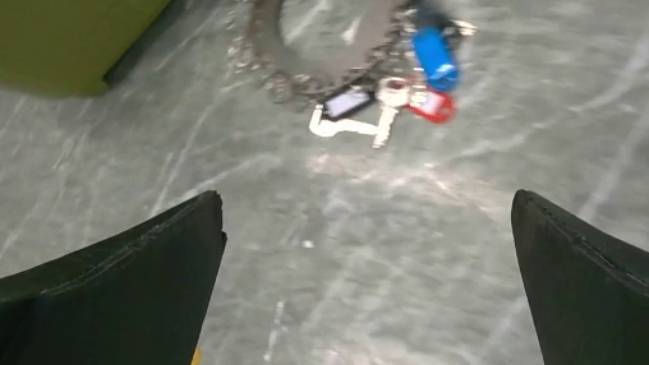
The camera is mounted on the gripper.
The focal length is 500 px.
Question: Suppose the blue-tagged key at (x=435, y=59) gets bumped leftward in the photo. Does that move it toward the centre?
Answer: yes

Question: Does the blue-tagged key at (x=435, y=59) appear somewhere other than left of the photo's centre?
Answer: yes

